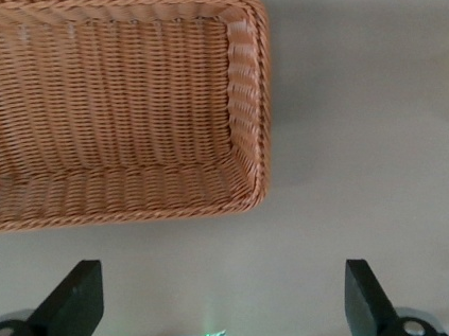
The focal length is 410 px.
1. Describe the move, relative to the hand, that would put the fingertips at the basket seen at (249, 98). Use m. Digits only. Positive means right and down and forward.
+0.009, -0.054, +0.264
